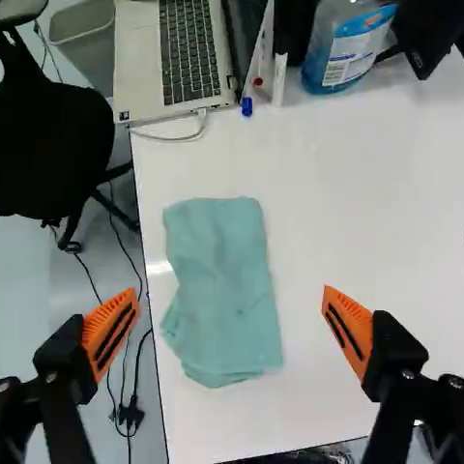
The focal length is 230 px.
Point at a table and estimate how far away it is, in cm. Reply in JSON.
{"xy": [376, 174], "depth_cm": 34.4}
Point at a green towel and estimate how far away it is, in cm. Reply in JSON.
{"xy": [223, 299], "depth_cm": 28.7}
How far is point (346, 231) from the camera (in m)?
0.329
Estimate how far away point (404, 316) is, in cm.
29.5
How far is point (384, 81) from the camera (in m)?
0.379
